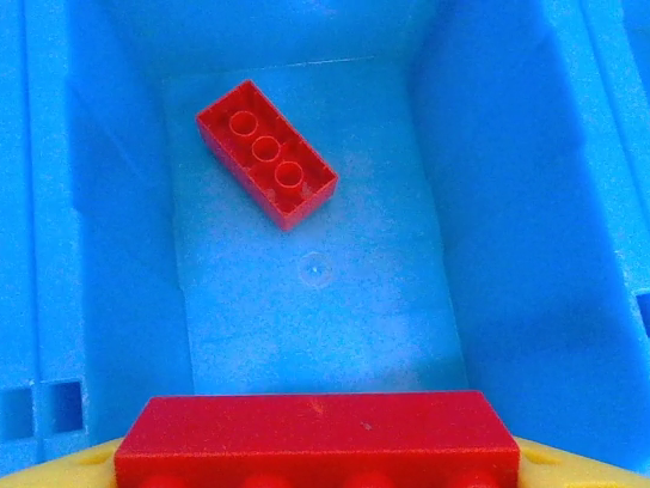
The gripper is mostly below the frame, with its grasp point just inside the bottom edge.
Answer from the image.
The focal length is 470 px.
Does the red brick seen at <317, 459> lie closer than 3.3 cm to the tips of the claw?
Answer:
yes
